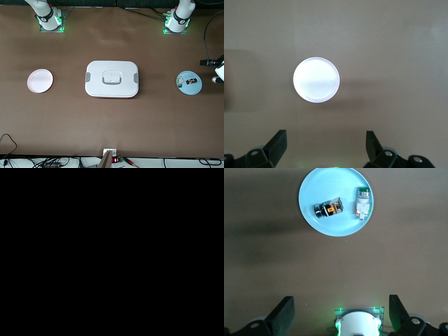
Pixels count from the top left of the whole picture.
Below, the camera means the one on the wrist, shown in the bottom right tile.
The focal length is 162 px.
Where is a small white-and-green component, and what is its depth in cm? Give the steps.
Position in the image: (363, 203)
Edges: (362, 187), (362, 220)
Apparent size = 220 - 187 = 33 px
True size ~ 7.9 cm
Depth = focal length * true size / apparent size = 162 * 7.9 / 33 = 38.8 cm
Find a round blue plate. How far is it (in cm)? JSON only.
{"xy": [312, 188], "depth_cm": 39.5}
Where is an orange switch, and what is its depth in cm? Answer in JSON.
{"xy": [328, 209], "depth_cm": 39.0}
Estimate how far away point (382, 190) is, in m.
0.405
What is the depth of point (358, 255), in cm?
50.4
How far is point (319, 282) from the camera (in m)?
0.560
